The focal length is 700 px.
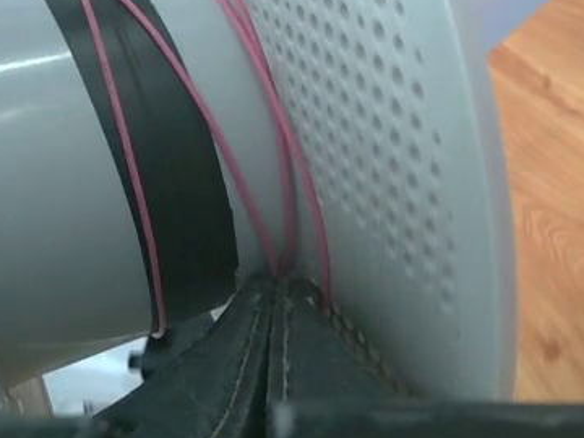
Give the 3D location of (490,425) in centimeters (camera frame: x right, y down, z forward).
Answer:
(0.9, 1.0, 3.3)

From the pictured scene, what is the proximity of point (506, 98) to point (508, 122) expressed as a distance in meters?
0.037

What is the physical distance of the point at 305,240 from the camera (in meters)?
0.143

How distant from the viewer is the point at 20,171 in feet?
0.400

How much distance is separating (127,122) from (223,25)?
0.029 metres

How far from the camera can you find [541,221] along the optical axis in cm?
51.2

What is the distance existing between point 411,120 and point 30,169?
68mm

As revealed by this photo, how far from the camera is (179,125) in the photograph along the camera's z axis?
0.434 feet

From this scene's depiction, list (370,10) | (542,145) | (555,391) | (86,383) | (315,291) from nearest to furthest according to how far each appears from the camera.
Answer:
(370,10)
(315,291)
(555,391)
(86,383)
(542,145)

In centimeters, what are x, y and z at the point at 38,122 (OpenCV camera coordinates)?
(-4.5, -1.7, 12.4)

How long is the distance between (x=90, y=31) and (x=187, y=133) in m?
0.027

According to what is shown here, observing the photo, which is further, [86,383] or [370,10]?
[86,383]

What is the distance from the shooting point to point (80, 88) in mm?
128

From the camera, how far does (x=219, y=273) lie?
0.472ft

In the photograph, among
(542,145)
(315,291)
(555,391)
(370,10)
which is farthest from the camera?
(542,145)

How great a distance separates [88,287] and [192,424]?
0.209 feet

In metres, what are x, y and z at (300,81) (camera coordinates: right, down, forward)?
(0.002, -0.025, 0.124)

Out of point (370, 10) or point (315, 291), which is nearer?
point (370, 10)

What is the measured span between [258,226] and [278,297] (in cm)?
2.1

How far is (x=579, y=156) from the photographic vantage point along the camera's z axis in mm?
526

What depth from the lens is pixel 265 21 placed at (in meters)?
0.129

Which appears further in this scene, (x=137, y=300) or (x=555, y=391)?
(x=555, y=391)

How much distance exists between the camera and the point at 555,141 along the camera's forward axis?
554 millimetres
